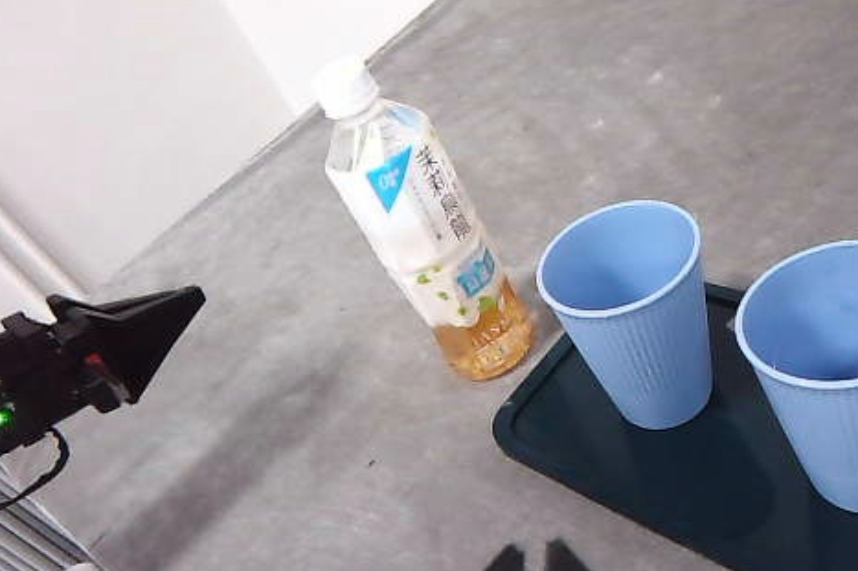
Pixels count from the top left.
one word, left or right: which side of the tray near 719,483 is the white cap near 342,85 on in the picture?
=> Left.
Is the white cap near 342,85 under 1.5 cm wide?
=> No.
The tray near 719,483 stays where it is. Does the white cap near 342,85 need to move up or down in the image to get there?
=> Down.
